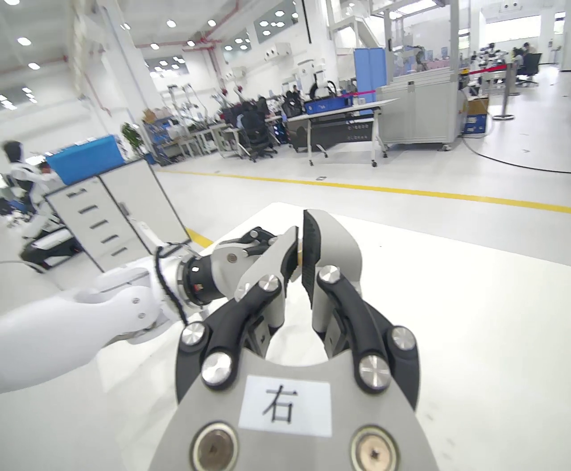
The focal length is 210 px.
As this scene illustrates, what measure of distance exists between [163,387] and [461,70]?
3271 millimetres

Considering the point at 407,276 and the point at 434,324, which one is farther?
the point at 407,276

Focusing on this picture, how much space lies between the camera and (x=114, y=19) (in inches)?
139.86

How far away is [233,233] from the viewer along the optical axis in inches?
26.04

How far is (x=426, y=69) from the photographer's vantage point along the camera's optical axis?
237.1 centimetres

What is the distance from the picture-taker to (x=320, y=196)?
2.33m

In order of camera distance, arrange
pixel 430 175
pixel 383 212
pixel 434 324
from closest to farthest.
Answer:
pixel 434 324
pixel 383 212
pixel 430 175

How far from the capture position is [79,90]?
14.721 feet

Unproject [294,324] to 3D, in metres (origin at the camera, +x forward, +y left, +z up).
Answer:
(0.348, -0.012, -0.172)

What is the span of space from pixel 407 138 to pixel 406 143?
308 mm

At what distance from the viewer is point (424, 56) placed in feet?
7.65

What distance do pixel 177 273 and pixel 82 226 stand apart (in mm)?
1899

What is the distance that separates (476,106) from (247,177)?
330.0 centimetres

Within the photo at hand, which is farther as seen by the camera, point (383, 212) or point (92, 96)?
point (92, 96)

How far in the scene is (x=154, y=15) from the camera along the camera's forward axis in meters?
4.31

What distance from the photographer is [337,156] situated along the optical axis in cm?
330.4

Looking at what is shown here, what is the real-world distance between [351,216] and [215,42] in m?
7.13

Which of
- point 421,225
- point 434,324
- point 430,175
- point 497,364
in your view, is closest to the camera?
point 497,364

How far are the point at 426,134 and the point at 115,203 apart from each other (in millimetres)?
3354

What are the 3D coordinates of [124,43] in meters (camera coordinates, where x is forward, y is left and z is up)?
(3.827, 3.227, 3.493)

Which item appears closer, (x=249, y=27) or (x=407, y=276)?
(x=407, y=276)

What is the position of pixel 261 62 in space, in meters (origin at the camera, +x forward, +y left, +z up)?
(5.825, 0.732, 4.437)

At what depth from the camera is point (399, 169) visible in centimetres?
235.0
